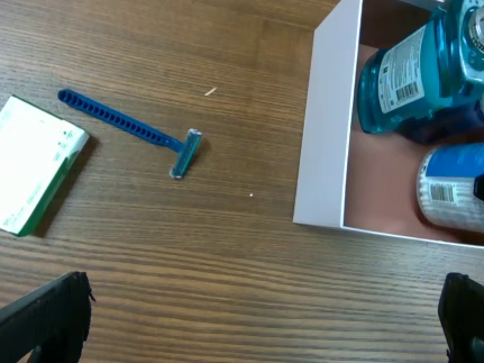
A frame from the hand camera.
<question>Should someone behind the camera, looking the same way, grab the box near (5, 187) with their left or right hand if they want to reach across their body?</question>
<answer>right</answer>
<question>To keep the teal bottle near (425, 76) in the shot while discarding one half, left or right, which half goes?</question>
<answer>left</answer>
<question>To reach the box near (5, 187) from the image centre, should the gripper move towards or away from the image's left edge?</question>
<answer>towards</answer>
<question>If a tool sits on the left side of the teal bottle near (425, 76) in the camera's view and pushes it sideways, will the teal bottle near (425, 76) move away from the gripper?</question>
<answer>yes</answer>
